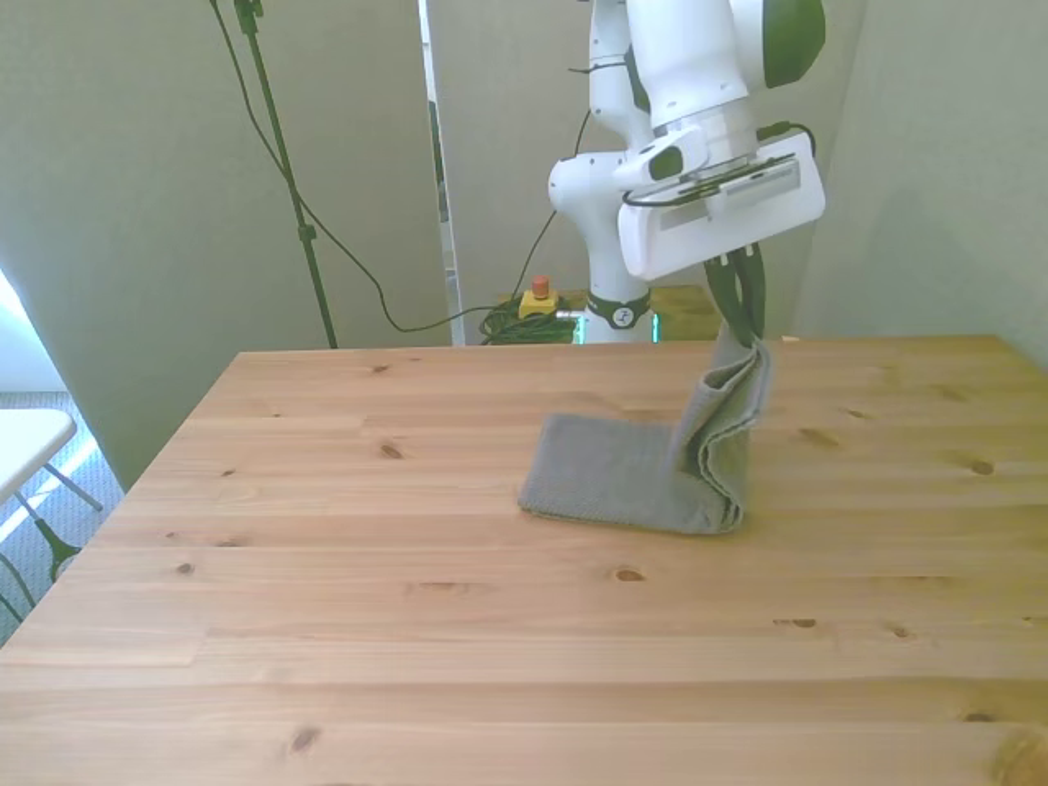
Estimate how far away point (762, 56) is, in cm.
59.5
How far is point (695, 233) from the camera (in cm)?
58.8
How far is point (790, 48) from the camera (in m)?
0.587
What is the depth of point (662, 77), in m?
0.549
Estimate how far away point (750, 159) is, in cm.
58.6
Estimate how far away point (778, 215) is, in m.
0.605
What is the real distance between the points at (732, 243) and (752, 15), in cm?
20.3
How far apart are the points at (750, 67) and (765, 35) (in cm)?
2.8
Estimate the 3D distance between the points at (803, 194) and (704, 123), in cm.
13.2
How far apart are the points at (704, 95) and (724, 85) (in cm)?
1.8
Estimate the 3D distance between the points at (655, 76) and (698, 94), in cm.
4.1
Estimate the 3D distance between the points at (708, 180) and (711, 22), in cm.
12.4
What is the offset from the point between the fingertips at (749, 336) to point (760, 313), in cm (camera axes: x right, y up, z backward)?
0.6, 2.1, 1.5
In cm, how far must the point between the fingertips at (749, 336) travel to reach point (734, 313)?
3.5
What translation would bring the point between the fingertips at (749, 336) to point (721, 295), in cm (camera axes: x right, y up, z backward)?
-3.3, 3.9, 1.6
